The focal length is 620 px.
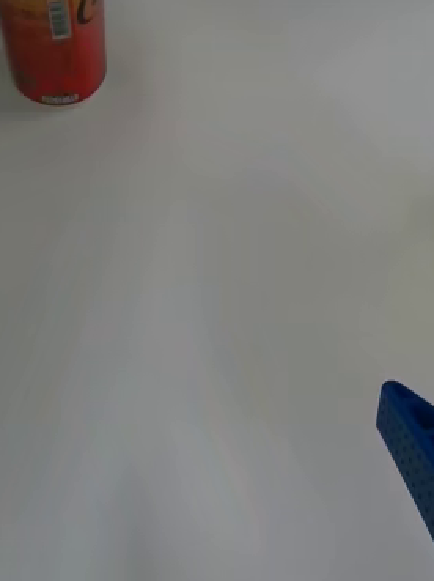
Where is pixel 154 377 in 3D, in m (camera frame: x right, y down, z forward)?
(-0.036, 0.048, 0.355)

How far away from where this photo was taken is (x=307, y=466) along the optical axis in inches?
13.95

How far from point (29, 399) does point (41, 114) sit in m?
0.187

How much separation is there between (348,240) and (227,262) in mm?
81

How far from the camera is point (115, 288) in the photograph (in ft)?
1.204

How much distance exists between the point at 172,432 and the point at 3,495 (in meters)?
0.094

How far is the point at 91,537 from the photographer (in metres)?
0.323

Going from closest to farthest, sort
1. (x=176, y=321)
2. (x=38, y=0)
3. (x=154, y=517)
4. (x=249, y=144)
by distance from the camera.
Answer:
(x=38, y=0) → (x=154, y=517) → (x=176, y=321) → (x=249, y=144)

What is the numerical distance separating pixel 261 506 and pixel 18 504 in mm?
128

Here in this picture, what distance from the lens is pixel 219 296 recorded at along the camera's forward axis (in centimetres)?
37.7

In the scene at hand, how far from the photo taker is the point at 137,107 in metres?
0.410

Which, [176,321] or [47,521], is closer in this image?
[47,521]

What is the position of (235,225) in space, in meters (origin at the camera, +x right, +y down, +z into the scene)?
(0.011, -0.041, 0.394)

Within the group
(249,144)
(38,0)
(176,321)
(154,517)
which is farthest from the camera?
(249,144)

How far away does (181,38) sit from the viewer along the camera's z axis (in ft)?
1.432

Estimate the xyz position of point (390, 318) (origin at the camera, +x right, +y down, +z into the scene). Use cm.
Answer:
(10.4, 1.6, 39.0)

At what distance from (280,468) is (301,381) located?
0.162ft

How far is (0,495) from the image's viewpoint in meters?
0.321

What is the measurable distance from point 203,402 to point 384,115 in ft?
0.785

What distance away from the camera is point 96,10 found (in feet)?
1.098

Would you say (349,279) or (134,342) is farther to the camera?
(349,279)

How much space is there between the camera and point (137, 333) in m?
0.361
